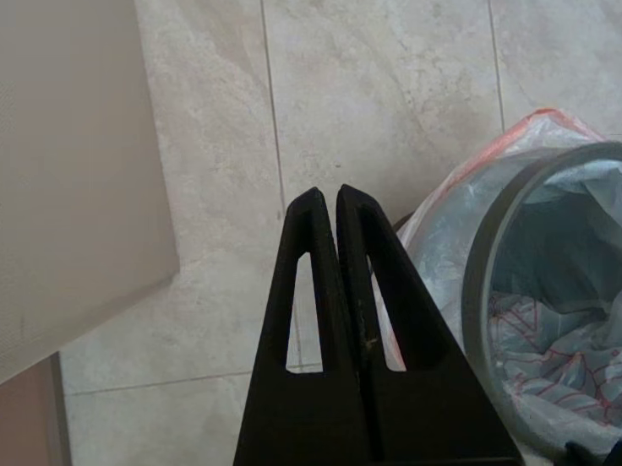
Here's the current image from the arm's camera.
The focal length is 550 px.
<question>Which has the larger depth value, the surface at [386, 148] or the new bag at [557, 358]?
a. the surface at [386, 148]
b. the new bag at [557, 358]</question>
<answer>a.</answer>
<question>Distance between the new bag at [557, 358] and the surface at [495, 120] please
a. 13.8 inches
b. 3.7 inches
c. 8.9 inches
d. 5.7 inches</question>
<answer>a.</answer>
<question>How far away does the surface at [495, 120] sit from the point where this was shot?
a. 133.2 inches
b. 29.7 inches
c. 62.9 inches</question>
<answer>b.</answer>
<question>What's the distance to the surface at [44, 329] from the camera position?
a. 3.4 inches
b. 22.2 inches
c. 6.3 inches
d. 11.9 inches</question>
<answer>d.</answer>
